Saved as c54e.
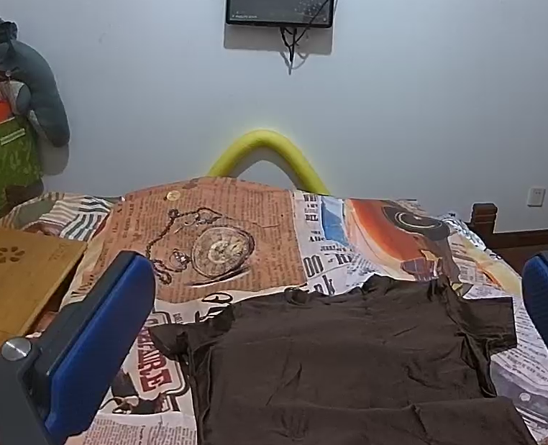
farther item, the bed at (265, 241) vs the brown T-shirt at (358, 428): The bed
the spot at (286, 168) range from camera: 1.72 m
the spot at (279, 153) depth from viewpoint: 1.69 m
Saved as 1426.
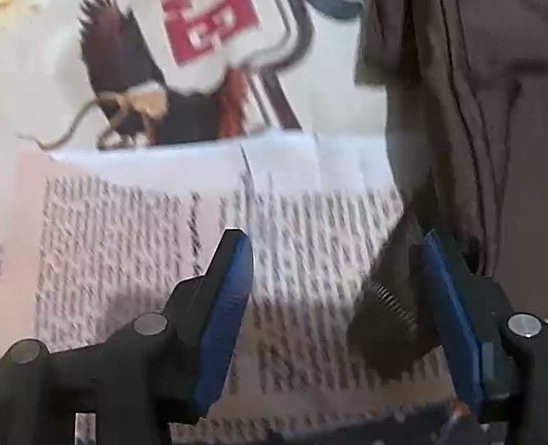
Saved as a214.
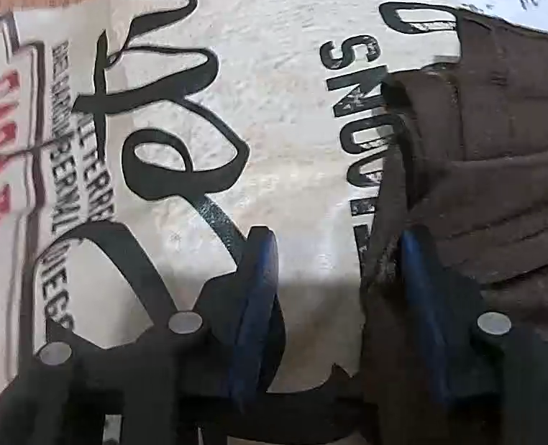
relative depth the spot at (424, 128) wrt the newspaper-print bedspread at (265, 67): -0.04 m
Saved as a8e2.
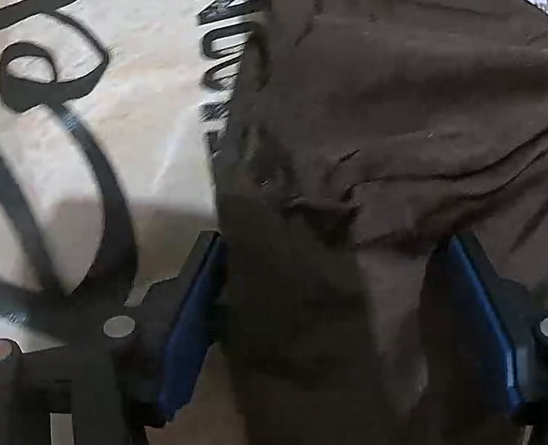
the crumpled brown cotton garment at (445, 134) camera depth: 0.12 m
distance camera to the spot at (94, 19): 0.15 m
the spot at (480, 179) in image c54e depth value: 1.76 m
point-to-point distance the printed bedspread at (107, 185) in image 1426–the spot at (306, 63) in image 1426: 0.09 m
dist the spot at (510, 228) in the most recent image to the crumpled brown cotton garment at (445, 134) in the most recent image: 0.04 m
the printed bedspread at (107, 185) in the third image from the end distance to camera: 0.17 m
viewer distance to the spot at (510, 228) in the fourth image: 0.12 m
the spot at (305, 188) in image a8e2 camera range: 0.12 m
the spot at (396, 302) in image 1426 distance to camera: 0.14 m
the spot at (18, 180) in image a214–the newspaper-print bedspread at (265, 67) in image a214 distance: 0.14 m
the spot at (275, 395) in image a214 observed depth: 0.12 m
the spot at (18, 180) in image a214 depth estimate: 0.20 m
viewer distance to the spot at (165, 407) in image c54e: 0.43 m
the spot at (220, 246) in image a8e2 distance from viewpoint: 0.11 m
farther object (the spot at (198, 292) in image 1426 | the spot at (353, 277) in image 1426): The spot at (353, 277) in image 1426
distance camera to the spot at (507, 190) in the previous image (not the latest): 0.12 m
